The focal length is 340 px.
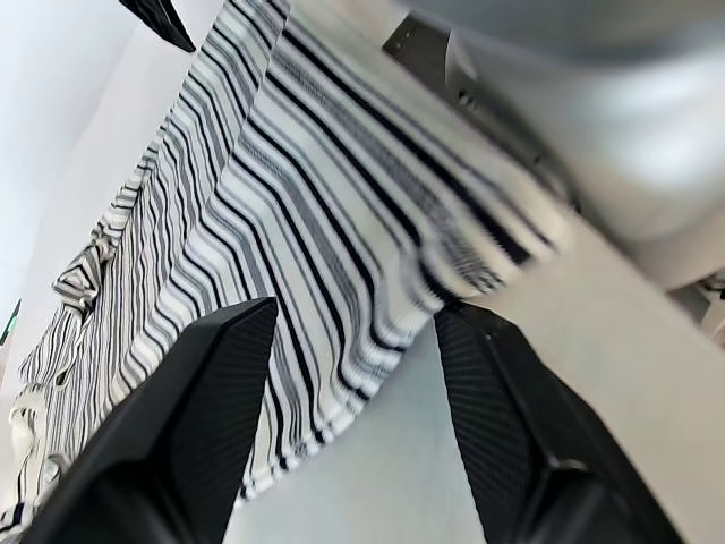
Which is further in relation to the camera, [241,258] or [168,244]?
[168,244]

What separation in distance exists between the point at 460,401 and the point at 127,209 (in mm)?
379

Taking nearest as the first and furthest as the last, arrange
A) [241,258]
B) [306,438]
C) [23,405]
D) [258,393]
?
[258,393]
[306,438]
[241,258]
[23,405]

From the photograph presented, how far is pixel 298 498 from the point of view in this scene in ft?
0.412

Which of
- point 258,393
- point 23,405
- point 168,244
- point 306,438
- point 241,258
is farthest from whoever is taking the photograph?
point 23,405

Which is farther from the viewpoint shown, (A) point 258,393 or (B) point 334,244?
(B) point 334,244

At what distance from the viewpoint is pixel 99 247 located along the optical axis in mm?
354

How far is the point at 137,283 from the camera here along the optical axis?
0.273m

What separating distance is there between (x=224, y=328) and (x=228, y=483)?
1.25 inches

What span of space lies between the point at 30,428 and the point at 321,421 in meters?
0.408

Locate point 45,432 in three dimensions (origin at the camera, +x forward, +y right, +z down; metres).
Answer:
(0.313, -0.293, 0.132)

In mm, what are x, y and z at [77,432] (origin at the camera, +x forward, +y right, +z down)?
(265, -221, 110)

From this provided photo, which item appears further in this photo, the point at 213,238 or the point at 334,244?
the point at 213,238

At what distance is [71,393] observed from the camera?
30.3 cm

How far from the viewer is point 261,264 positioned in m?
0.159

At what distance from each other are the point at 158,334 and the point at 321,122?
16.2 centimetres

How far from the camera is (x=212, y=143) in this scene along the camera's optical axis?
9.39 inches

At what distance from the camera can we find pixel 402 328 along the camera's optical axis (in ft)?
0.332

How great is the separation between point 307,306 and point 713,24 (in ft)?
0.505

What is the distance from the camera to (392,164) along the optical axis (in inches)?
4.58

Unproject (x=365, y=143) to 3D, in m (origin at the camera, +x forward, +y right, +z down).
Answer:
(0.127, 0.001, -0.054)

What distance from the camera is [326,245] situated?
0.433 feet

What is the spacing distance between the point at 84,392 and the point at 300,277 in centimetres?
26.7
